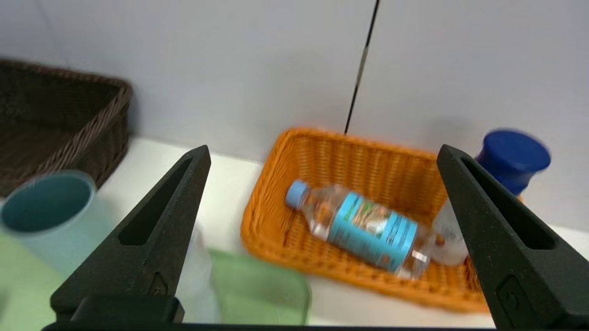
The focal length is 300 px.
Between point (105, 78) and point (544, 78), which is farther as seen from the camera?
point (105, 78)

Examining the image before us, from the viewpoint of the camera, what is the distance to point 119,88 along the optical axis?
0.407m

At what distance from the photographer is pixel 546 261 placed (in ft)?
0.222

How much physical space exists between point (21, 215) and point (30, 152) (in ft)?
0.752

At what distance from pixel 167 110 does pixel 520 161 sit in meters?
0.429

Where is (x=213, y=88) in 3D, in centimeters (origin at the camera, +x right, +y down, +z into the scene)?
(-11.0, -10.4, 39.3)

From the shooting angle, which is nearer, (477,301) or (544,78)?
(477,301)

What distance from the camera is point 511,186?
9.68 inches

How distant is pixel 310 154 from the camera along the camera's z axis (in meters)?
0.412

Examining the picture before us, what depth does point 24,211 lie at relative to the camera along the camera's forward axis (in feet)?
0.883

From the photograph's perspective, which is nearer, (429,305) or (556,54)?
(556,54)

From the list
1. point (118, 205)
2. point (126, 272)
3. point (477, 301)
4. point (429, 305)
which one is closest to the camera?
point (126, 272)

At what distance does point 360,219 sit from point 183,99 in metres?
0.290

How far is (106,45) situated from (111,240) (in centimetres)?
40.9

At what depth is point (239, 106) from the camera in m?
0.404

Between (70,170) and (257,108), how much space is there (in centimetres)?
22.4

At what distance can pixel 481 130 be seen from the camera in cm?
35.2

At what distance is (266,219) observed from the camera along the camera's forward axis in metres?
0.317

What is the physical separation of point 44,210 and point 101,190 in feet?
0.416

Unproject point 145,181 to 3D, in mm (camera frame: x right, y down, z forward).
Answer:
(-219, 20, 428)

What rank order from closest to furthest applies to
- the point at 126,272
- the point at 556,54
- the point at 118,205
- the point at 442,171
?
the point at 126,272, the point at 442,171, the point at 556,54, the point at 118,205

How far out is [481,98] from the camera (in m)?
0.325

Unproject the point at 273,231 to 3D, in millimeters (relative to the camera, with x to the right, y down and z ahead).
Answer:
(-26, 72, 338)
